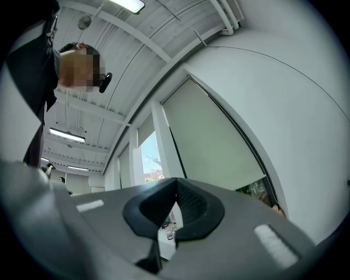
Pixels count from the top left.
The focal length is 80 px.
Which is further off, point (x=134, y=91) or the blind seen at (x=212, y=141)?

point (x=134, y=91)

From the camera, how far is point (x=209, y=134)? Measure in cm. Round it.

roughly 82 centimeters

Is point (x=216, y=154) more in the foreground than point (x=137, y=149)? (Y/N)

Y

